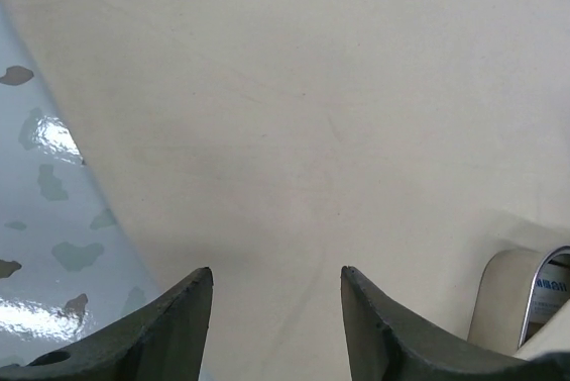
Please find the distance between the wrap sheet located at (282, 123) and the gripper's fingertips.
4.2 inches

